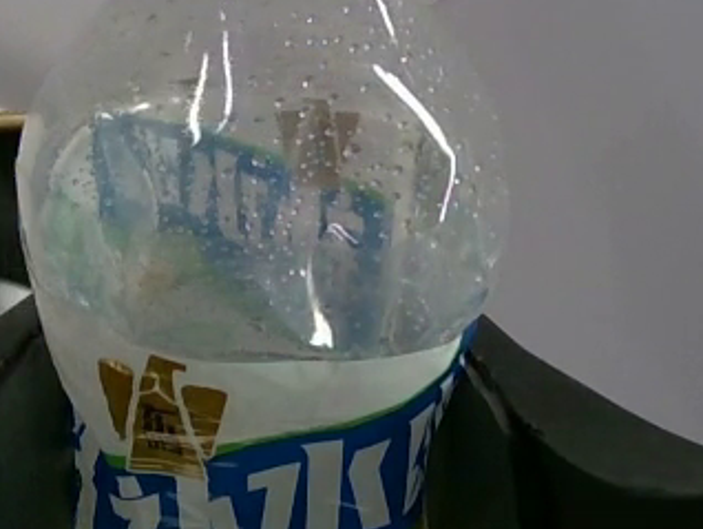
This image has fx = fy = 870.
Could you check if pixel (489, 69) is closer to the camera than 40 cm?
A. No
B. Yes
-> A.
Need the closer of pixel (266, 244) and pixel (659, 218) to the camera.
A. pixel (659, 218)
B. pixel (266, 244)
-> B.
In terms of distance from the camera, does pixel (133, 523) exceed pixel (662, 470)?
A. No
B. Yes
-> B.
